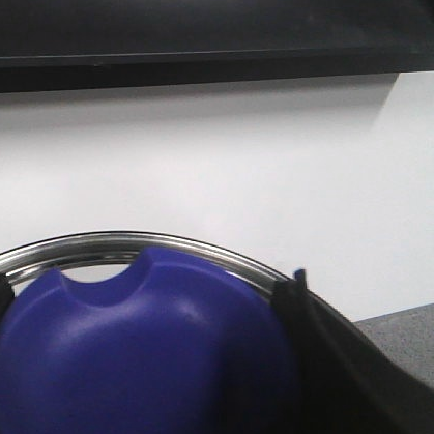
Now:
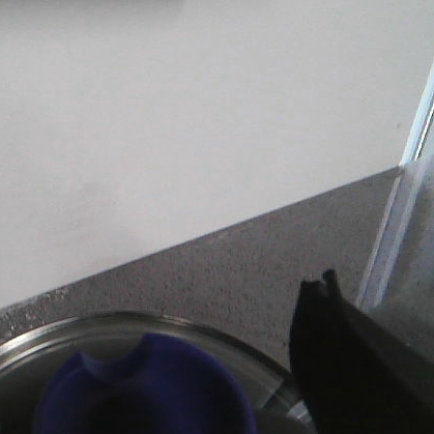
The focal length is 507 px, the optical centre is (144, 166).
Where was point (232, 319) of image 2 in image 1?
hidden
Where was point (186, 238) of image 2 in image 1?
[357, 320]
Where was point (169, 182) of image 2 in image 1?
[346, 267]
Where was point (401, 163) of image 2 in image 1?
out of view
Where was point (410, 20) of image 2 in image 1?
out of view
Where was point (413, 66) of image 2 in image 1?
out of view
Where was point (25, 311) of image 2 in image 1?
hidden
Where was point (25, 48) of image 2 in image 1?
[245, 153]
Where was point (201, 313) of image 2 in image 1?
hidden
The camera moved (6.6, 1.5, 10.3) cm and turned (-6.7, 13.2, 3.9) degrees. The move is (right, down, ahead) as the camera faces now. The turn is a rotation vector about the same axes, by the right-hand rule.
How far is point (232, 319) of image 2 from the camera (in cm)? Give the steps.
Match in image 1: hidden, so can't triangulate
Depth by eye ≈ 44.4 cm
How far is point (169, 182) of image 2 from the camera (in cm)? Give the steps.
Match in image 1: (346, 267)
Lens distortion: small
Without the rotation = (346, 267) rotated by (6.7, -13.2, -3.9) degrees = (222, 193)
Disparity in x = 222 - 169 = 53 px
Pixels from centre = 222 - 144 = 78 px
Depth = (focal length · move right - pixels from centre · move ahead) / disparity = (507 · 6.6 - 78 · 10.3) / 53 = (3346.2 - 803.4) / 53 = 2542.8 / 53 = 48.0 cm
